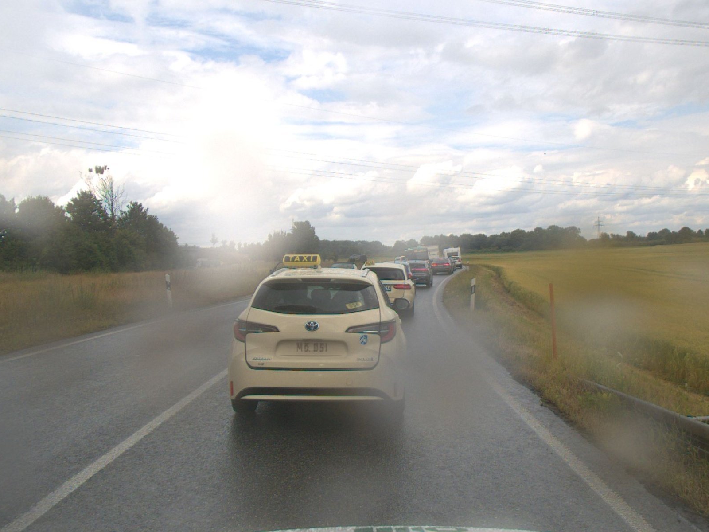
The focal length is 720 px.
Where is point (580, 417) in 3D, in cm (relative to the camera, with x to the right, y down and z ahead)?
(220, 140, 690)

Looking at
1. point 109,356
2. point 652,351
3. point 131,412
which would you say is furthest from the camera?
point 652,351

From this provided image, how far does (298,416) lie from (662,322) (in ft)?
58.4

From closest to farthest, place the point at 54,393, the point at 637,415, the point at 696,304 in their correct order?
the point at 637,415 < the point at 54,393 < the point at 696,304

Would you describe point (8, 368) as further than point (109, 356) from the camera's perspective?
No

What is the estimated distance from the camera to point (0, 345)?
13072 mm

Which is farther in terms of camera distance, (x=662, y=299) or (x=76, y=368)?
(x=662, y=299)

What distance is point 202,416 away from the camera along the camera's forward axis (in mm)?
7088

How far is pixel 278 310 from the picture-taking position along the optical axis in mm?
6531

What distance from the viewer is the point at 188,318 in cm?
1910

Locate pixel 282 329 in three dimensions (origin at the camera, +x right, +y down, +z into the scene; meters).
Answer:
(-0.63, 0.53, 6.30)

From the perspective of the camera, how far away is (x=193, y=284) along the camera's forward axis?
37562mm

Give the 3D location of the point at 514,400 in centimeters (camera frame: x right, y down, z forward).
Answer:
(182, 146, 811)

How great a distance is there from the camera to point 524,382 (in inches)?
361

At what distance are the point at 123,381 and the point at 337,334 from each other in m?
4.22

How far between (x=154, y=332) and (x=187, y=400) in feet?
26.7

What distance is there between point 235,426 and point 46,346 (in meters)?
8.06

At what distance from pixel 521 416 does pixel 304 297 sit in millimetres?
2661

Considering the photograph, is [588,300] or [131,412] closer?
[131,412]

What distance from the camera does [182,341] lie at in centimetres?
1395

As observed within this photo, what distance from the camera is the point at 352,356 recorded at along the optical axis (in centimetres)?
629

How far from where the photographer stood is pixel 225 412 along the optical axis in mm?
6602

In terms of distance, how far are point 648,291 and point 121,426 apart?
33.8m
